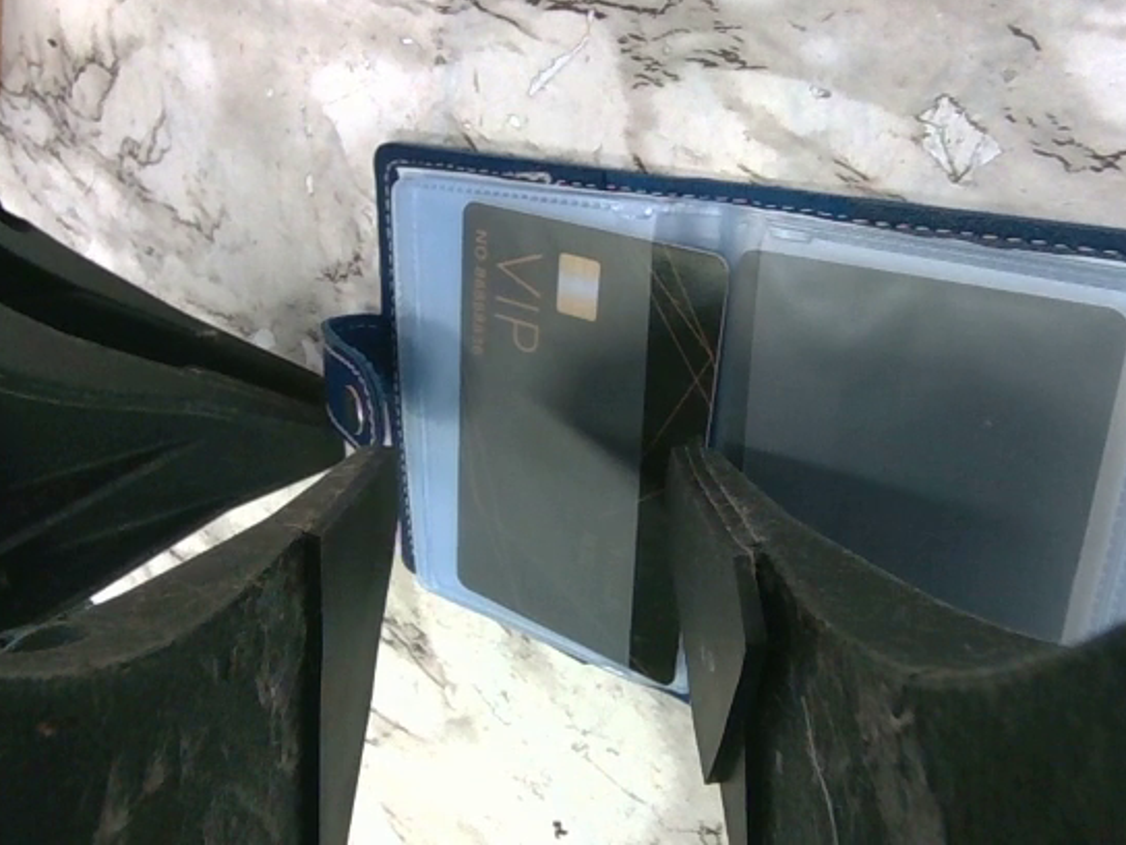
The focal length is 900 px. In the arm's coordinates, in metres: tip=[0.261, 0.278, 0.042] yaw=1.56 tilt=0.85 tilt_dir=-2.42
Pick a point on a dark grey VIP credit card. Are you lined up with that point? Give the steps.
Dark grey VIP credit card: at (590, 332)
Spot straight below the gripper: (598, 431)
Error right in the image ≈ -0.002 m
Error up in the image ≈ 0.019 m
Image right, in the arm's axes = (cos(yaw), sin(yaw)) = (cos(1.56), sin(1.56)) = (0.011, 1.000)
Image up, in the arm's axes = (-sin(yaw), cos(yaw)) = (-1.000, 0.011)
Move = error right · image right + error up · image up = -0.002 · (0.011, 1.000) + 0.019 · (-1.000, 0.011) = (-0.019, -0.002) m
Goal = tip + move = (0.261, 0.278) + (-0.019, -0.002) = (0.242, 0.276) m
Distance to move = √((-0.019)² + (-0.002)²) = 0.019 m
Lined up (within 0.02 m)? 0.019 < 0.02, so yes
